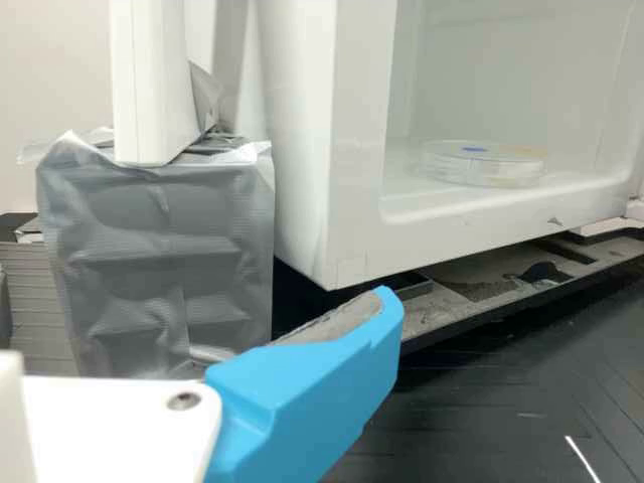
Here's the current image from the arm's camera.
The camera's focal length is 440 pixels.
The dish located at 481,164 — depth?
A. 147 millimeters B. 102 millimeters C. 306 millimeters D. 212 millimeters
C.
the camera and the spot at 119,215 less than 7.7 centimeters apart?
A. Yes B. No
B.
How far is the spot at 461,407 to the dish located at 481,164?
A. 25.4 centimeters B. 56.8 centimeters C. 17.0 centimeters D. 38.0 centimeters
C.
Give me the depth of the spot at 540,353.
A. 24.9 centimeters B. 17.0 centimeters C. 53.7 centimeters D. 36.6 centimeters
A.
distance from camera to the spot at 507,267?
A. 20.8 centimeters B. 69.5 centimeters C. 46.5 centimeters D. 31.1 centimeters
D.
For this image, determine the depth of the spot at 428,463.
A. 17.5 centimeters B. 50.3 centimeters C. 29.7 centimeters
A.
